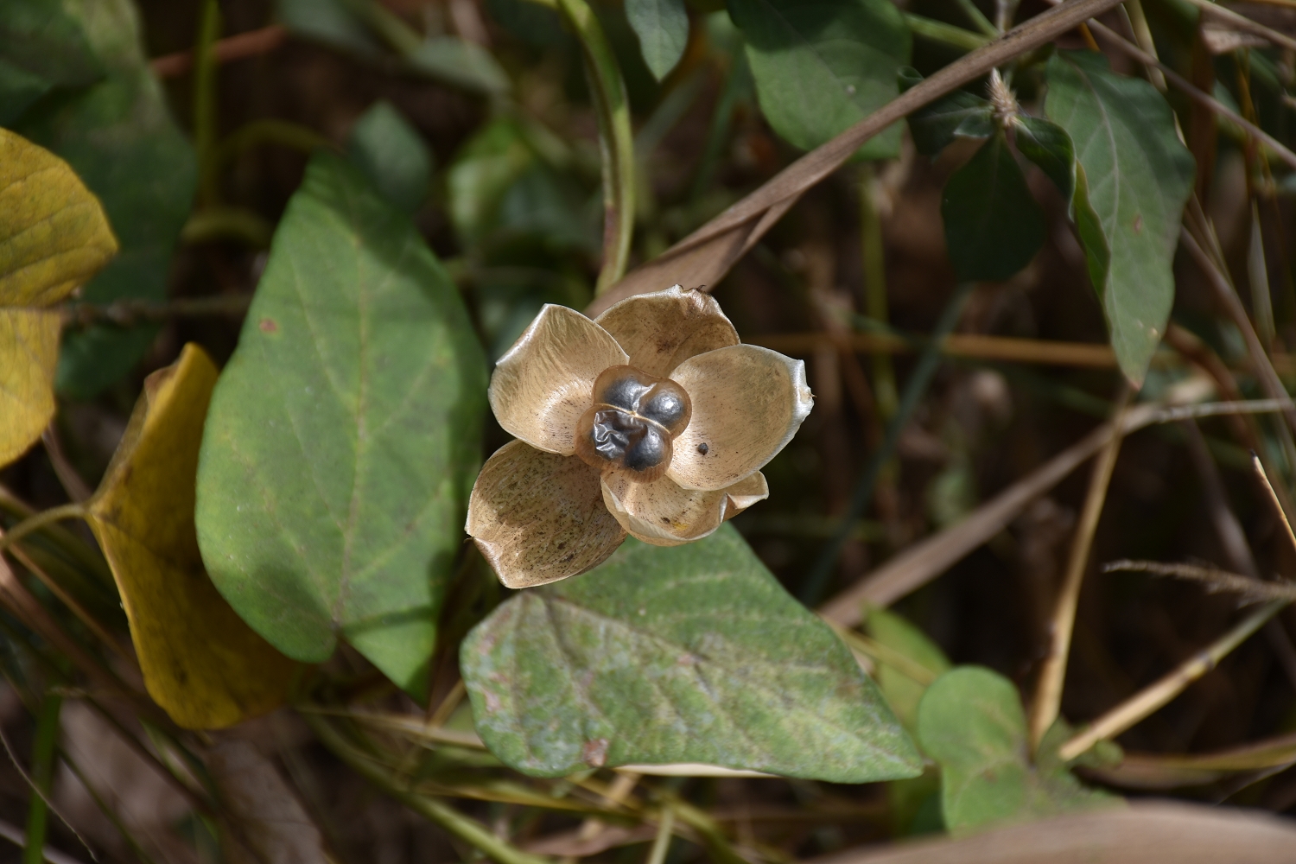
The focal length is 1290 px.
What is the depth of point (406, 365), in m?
0.12
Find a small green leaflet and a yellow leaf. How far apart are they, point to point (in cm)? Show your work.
Small green leaflet: at (345, 435), depth ≈ 11.6 cm
Yellow leaf: at (171, 561), depth ≈ 11.3 cm
Gap across the image ≈ 1.8 cm
Depth gap = 11.6 − 11.3 = 0.3 cm
Distance = √(gap across the image² + depth gap²) = √(1.8² + 0.3²) = 1.8 cm
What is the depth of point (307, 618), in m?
0.11
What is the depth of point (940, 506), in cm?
18.0
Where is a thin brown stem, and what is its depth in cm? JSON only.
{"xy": [1072, 589], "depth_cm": 14.7}
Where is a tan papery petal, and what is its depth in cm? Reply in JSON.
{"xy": [676, 506], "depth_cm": 10.8}
